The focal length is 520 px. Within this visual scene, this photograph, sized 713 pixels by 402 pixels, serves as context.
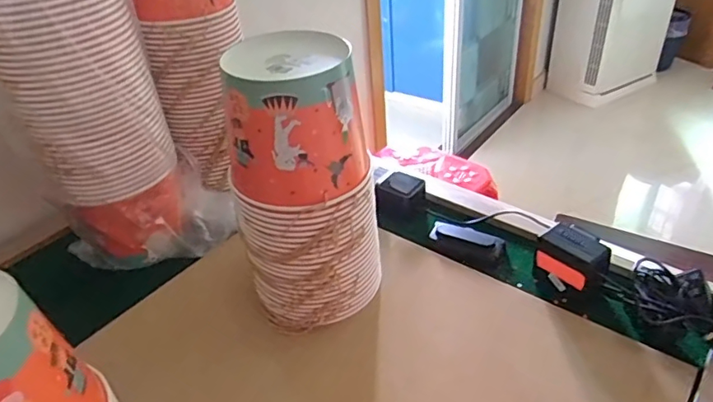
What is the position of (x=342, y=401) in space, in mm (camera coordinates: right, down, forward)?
(-15, 216, 561)

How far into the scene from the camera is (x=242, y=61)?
1.687ft

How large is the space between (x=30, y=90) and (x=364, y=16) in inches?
42.00

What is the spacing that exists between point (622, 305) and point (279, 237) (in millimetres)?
404

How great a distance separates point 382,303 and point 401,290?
3.3 cm

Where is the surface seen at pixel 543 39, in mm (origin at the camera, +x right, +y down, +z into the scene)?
(927, -797, 2576)

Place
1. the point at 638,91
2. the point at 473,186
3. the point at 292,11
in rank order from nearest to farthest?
the point at 473,186, the point at 292,11, the point at 638,91

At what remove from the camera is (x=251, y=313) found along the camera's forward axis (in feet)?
2.240

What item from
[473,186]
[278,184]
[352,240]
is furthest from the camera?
[473,186]

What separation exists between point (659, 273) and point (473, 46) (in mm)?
1811

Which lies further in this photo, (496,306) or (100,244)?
(100,244)

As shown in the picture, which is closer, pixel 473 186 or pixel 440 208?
pixel 440 208

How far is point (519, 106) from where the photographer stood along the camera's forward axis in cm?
268.9

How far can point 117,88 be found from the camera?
1.990 feet

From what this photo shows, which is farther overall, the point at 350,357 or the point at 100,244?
the point at 100,244

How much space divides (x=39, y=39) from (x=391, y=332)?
0.495 meters

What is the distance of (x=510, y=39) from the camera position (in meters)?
2.433

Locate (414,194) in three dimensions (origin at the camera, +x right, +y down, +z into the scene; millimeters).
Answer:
(90, -10, 805)

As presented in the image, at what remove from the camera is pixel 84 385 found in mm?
408

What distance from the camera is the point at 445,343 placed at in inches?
22.97

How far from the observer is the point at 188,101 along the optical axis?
755 millimetres

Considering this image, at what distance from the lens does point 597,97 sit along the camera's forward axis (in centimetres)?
260.3

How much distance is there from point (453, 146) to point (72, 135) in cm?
198.0
